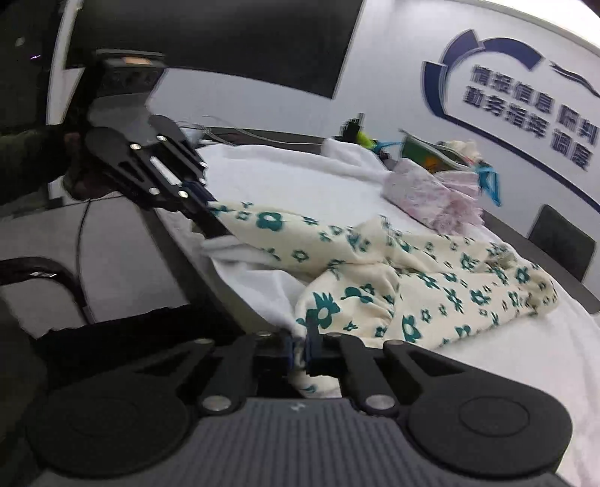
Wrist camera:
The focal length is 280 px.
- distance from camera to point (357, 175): 619 millimetres
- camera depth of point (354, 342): 91 millimetres
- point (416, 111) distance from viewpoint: 2373 millimetres
